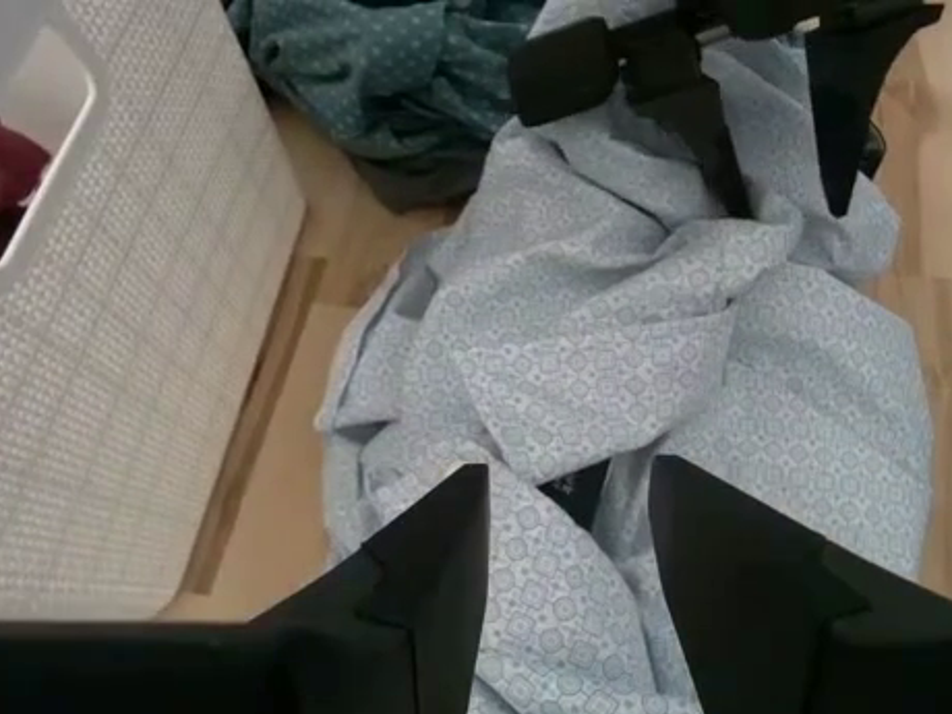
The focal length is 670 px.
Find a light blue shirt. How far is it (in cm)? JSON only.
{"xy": [673, 354], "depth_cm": 25.9}
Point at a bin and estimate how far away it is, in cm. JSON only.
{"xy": [71, 354], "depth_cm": 23.4}
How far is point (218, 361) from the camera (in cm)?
33.1
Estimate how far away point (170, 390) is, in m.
0.29
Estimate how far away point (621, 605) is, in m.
0.22
